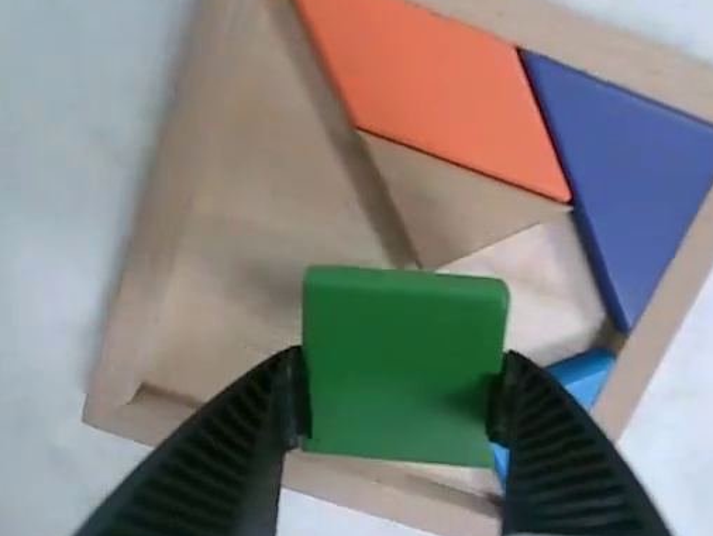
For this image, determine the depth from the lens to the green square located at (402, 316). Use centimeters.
12.0 cm
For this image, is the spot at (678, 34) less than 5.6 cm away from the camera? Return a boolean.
false
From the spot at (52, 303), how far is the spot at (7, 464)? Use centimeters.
4.6 cm
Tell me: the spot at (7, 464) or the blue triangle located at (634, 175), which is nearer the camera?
the blue triangle located at (634, 175)
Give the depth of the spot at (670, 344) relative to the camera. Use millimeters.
156 mm
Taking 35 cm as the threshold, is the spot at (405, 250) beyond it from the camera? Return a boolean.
false
